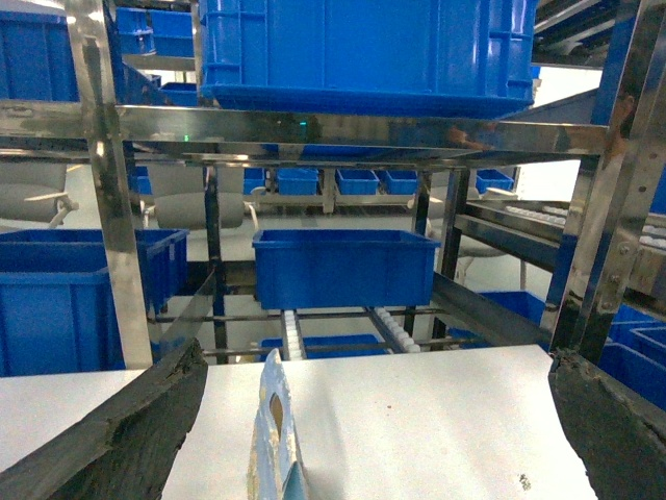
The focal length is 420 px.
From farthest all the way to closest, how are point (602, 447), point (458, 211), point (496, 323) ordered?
point (458, 211) > point (496, 323) > point (602, 447)

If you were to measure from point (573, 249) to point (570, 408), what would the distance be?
66.3cm

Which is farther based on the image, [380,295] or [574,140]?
[380,295]

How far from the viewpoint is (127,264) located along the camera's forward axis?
0.524m

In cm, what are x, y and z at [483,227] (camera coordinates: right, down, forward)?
(37.1, -8.9, 111.4)

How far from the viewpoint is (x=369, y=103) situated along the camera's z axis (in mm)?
520

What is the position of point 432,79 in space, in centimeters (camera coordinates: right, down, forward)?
(11.0, -22.5, 51.8)

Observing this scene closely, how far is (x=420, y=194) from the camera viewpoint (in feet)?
3.927

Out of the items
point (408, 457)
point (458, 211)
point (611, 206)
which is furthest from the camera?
point (458, 211)

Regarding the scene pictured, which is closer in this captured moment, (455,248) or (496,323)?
(496,323)

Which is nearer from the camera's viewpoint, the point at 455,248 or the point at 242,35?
the point at 242,35

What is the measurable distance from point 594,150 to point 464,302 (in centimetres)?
54.0

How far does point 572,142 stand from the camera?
1.868ft

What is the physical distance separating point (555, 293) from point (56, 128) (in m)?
0.761

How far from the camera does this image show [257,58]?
478 mm

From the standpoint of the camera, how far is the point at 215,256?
47.40 inches

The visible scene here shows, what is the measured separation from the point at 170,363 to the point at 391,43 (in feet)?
1.693

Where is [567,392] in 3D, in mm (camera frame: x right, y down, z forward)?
(50, 29, 93)

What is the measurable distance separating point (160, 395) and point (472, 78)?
1.828 ft

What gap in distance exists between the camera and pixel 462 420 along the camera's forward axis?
0.531m

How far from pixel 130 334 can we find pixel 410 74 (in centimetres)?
49.4

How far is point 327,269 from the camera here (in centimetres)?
98.8

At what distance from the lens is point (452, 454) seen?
479 mm
